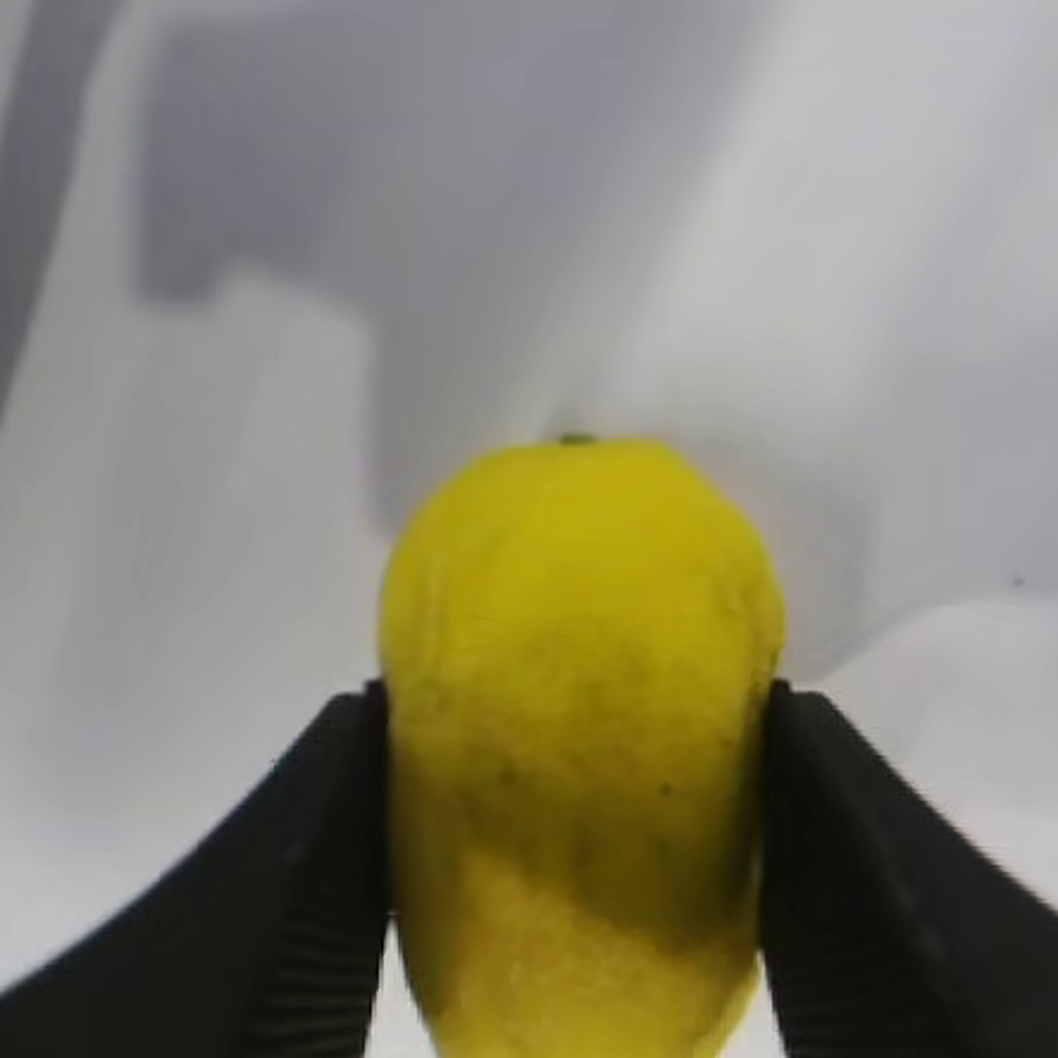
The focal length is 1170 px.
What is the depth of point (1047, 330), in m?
0.134
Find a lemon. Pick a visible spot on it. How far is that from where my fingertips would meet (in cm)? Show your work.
Where the fingertips would meet: at (573, 773), depth ~ 12.1 cm
Lemon: at (582, 613), depth ~ 10.8 cm
Forward = object depth - fingertip depth = 10.8 - 12.1 = -1.3 cm
Right of the fingertips ~ 0.1 cm
Down from the fingertips ~ -1.8 cm
Total distance = sqrt(forward**2 + right**2 + down**2) = sqrt((-1.3)**2 + 0.1**2 + (-1.8)**2) = 2.2 cm
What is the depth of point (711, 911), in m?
0.110
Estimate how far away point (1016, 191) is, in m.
0.133
